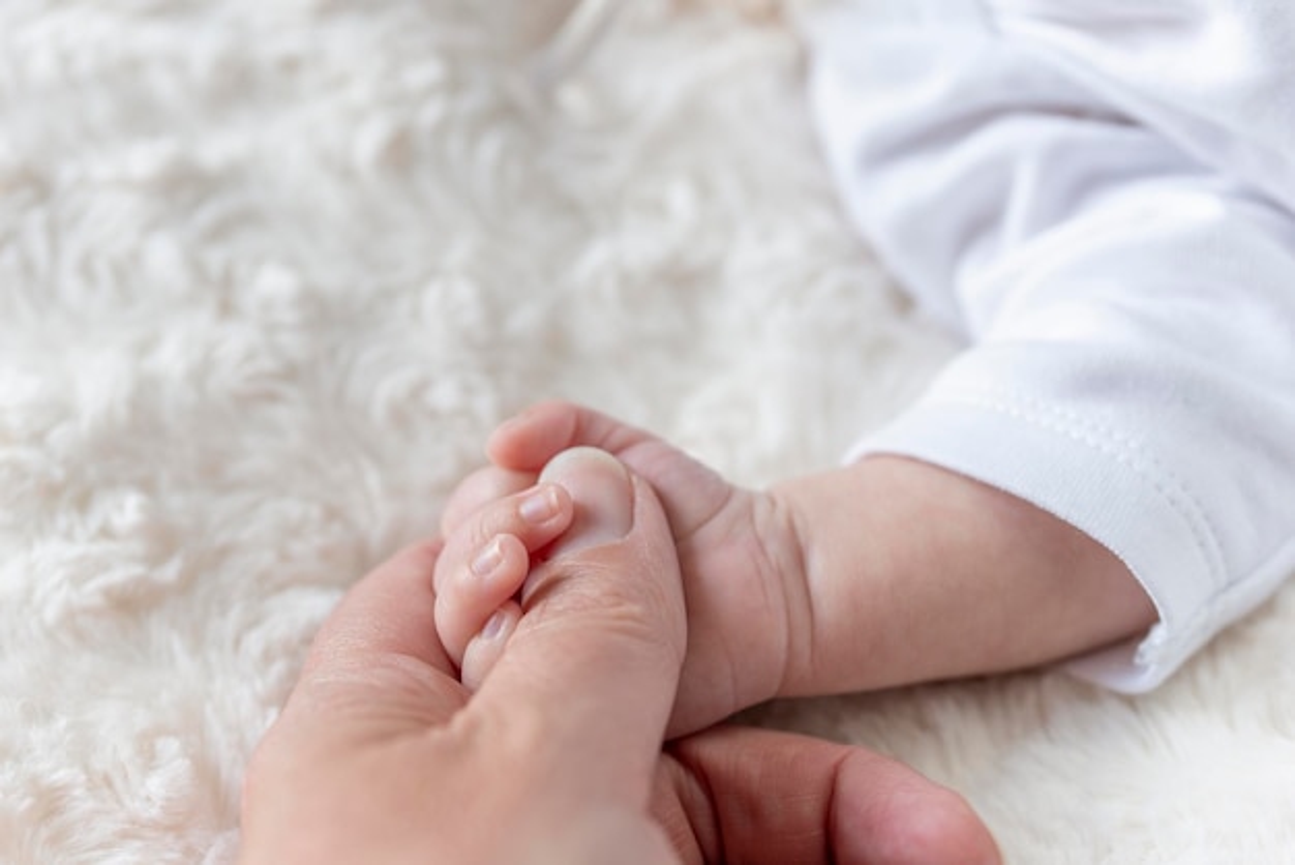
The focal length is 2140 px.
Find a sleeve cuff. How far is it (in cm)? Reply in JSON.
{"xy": [1087, 505], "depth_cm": 31.5}
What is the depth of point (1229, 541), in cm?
32.0
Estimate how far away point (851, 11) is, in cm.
42.4
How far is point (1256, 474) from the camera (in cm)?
32.4
